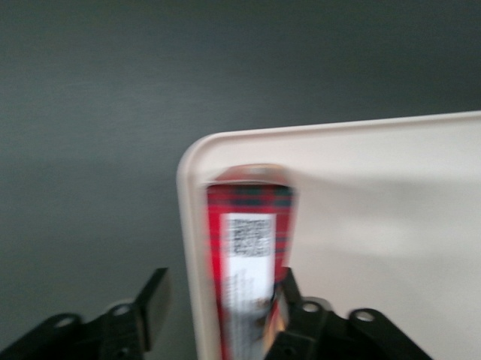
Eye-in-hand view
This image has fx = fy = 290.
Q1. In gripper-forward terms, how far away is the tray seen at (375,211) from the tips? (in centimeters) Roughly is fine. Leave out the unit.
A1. 6

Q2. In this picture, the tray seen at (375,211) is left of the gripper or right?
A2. right

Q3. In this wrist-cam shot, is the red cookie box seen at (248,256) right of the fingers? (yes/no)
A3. yes

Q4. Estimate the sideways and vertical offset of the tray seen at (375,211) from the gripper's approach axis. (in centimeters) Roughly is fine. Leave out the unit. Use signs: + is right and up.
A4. (11, 2)

